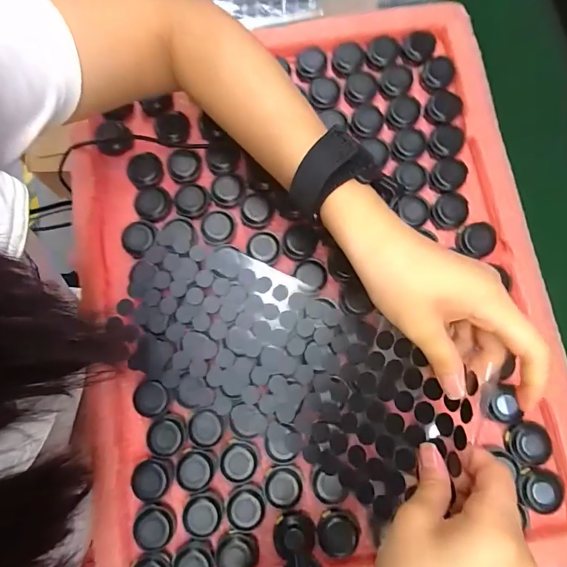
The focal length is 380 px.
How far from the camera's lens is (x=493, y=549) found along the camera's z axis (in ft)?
0.55

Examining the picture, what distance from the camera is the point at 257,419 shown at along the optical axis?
0.941 feet

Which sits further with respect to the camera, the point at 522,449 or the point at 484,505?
the point at 522,449

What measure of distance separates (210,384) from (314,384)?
0.08m

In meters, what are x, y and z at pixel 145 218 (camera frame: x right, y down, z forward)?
(-0.115, -0.054, 0.319)

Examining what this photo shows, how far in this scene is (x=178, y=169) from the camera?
1.061ft

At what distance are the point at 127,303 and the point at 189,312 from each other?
0.05 m

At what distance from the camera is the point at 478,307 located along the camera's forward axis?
0.20 m

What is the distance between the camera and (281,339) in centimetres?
29.7

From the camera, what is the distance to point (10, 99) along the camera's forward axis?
0.21 m

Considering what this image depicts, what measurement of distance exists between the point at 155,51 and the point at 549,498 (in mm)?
408

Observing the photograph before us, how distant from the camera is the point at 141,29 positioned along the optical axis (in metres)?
0.24

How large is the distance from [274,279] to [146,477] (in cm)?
17.3

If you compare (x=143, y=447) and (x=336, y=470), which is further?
(x=143, y=447)

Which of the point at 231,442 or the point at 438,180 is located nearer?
the point at 231,442

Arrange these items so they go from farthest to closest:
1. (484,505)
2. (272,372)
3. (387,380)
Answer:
(272,372), (387,380), (484,505)

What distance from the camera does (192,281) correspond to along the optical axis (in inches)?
12.02

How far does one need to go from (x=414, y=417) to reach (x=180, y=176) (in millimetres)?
259

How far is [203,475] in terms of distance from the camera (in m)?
0.28

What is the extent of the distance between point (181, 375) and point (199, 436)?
0.05 m

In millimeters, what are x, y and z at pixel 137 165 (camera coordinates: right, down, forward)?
(-125, -101, 328)

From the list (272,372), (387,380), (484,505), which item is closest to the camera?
(484,505)

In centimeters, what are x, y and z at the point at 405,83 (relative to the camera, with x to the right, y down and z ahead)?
(10.8, -17.7, 33.8)
